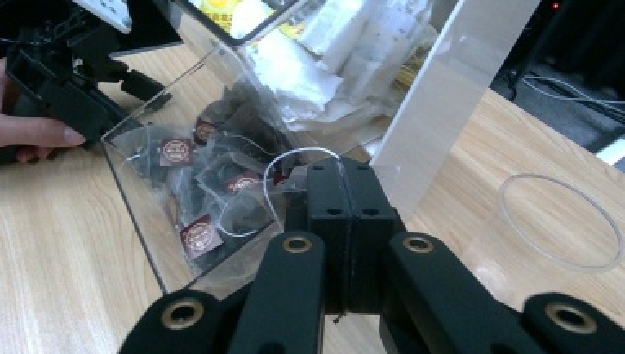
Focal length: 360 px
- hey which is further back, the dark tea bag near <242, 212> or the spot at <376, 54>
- the dark tea bag near <242, 212>
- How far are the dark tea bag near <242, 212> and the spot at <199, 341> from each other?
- 13.7 cm
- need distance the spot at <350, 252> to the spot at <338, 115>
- 7.6 cm
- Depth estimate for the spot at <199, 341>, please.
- 5.1 cm
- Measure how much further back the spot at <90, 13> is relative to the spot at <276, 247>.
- 17.8 cm
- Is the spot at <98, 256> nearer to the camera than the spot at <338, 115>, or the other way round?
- the spot at <338, 115>
